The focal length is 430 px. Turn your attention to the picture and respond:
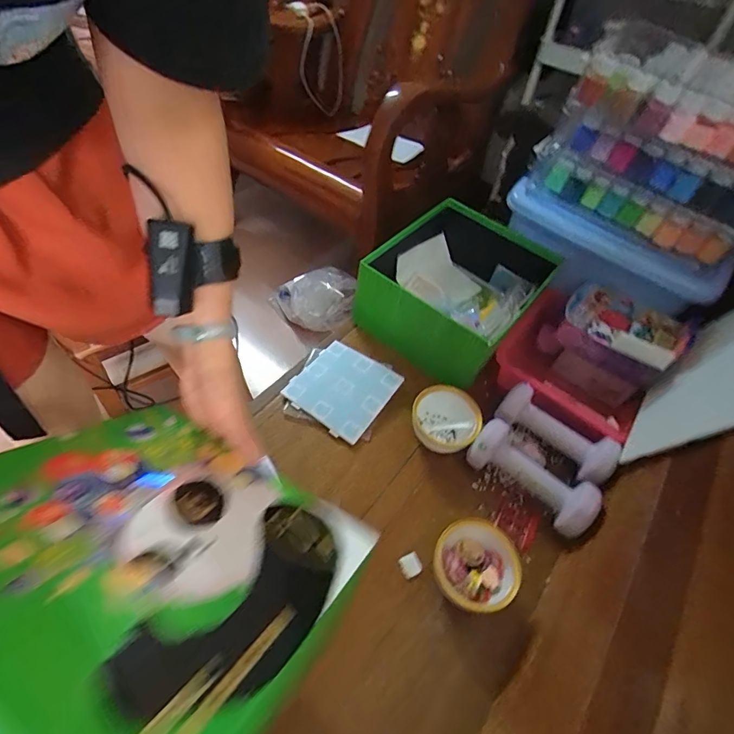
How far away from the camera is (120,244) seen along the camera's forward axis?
1.535 ft

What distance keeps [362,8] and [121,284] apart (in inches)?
59.18

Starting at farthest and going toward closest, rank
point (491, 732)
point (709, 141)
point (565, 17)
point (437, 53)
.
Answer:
point (437, 53) > point (565, 17) > point (709, 141) > point (491, 732)

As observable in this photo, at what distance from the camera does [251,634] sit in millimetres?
282

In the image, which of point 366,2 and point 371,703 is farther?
point 366,2

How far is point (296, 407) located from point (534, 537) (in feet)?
1.269

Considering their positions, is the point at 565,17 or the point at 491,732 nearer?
the point at 491,732

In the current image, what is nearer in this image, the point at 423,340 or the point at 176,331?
the point at 176,331

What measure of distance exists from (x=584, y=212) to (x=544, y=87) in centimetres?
52.2

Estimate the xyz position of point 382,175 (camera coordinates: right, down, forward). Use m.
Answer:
(0.037, -0.446, 1.010)

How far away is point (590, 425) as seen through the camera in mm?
641

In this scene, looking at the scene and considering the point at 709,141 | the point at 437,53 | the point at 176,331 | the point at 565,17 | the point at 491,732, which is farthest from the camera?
the point at 437,53

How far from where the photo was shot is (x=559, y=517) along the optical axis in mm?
594

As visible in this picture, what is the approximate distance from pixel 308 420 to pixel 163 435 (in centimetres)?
24.9

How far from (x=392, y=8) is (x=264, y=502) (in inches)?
64.91

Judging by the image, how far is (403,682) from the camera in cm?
47.4

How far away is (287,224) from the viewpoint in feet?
4.131

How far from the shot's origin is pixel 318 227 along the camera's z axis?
1.192 meters

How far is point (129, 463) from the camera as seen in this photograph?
383 mm

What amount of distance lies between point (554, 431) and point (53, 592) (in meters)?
0.626

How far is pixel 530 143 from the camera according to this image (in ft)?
3.002

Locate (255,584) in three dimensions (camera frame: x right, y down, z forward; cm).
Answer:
(-8.1, 15.8, 31.5)

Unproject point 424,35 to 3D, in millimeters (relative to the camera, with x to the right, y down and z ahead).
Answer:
(179, -1030, 1346)
